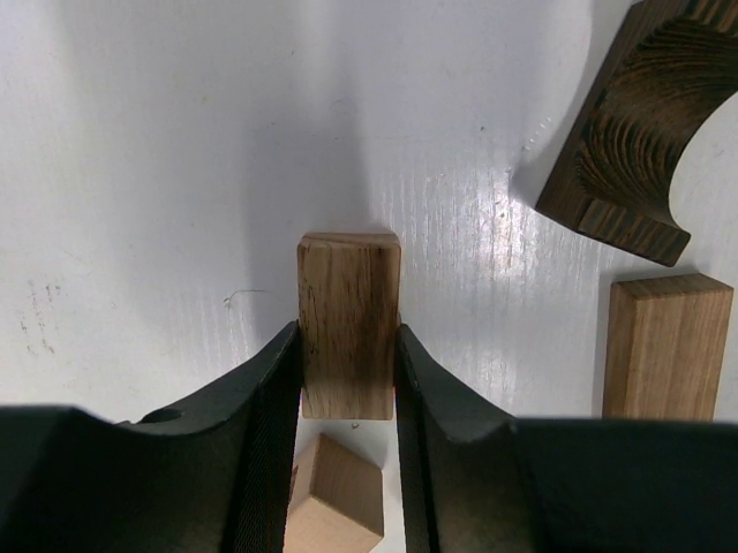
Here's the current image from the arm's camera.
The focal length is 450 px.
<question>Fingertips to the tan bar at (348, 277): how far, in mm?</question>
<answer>26 mm.</answer>
